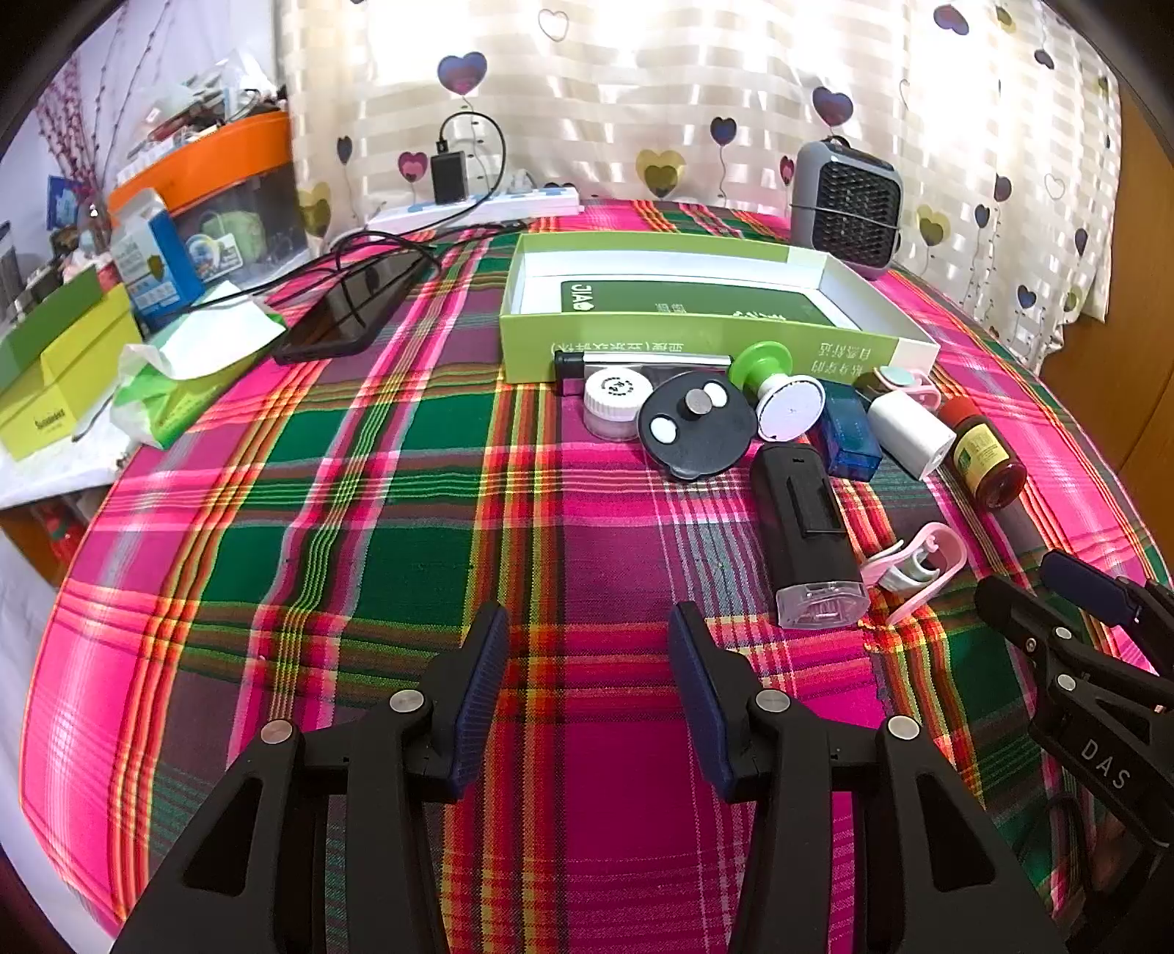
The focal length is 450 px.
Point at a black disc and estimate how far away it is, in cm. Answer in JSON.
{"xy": [706, 435], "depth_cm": 16.2}
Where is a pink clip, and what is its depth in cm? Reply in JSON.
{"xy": [939, 551], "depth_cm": 12.6}
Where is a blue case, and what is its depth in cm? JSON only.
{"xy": [845, 439], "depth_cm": 16.1}
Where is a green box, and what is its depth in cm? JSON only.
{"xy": [866, 332], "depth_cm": 18.3}
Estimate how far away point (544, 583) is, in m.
0.14
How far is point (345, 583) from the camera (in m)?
0.13
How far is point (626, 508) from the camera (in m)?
0.15
